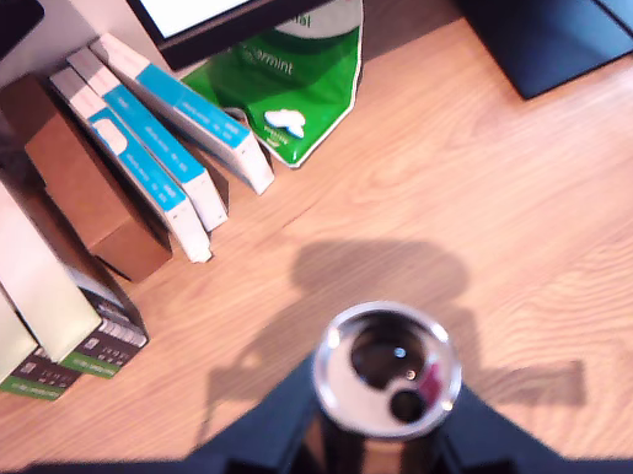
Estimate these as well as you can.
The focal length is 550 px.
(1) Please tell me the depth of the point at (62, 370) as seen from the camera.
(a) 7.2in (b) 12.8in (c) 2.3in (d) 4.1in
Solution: b
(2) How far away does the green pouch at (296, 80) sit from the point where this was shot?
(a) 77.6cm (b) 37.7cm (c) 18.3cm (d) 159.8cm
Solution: b
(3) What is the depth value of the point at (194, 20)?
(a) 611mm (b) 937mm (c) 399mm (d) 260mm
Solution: d
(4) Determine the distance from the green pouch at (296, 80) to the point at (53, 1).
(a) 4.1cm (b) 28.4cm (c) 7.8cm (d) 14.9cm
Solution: d
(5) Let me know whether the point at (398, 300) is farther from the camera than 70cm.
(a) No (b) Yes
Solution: a
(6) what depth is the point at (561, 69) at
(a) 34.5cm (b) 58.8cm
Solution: a
